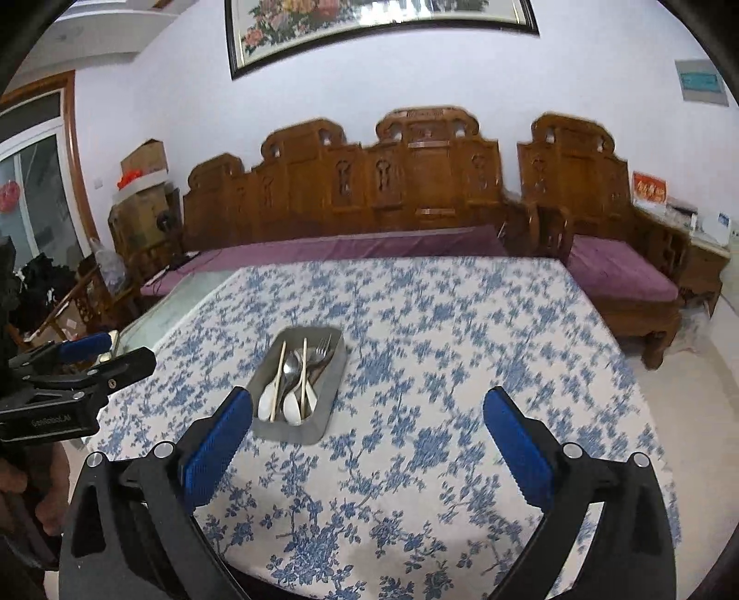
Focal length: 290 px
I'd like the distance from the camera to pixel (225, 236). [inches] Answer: Depth: 67.0 in.
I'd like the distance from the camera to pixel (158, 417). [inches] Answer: Depth: 16.0 in.
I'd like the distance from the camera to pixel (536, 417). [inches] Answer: Depth: 12.9 in.
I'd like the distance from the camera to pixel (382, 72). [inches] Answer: Depth: 42.8 in.
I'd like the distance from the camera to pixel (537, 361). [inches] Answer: Depth: 16.4 in.
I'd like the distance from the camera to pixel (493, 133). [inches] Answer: Depth: 44.5 in.
